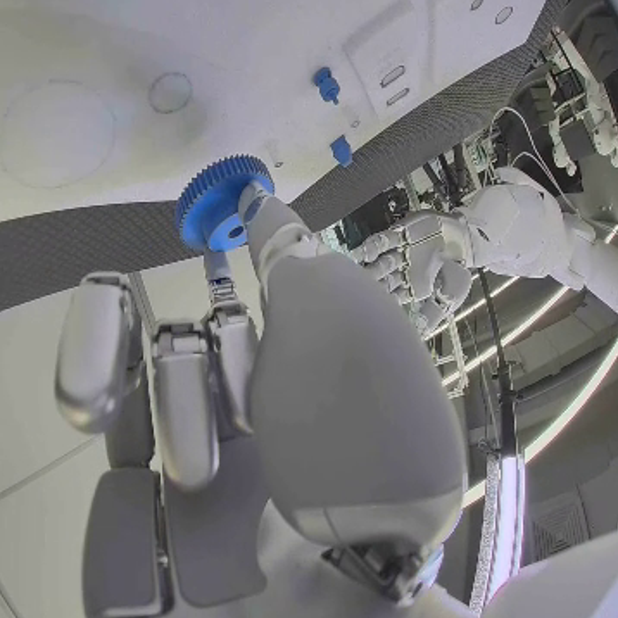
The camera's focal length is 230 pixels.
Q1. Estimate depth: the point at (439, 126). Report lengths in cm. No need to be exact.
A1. approximately 33 cm

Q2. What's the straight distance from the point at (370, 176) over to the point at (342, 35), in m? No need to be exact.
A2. approximately 0.35 m

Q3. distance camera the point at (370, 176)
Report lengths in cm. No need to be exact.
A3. approximately 43 cm

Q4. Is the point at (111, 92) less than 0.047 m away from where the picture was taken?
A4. no

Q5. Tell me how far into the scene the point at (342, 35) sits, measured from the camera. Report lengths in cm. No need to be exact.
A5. approximately 10 cm

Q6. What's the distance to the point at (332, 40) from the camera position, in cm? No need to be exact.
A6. approximately 10 cm

